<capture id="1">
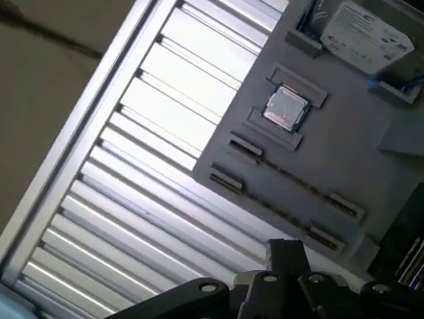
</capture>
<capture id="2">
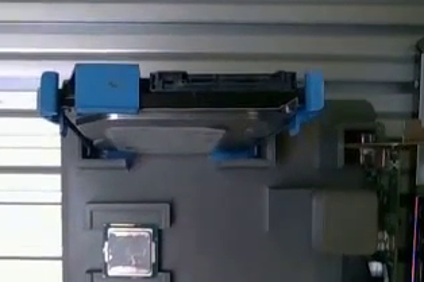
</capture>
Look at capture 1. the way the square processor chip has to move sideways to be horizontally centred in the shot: left.
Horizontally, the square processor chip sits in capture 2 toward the left.
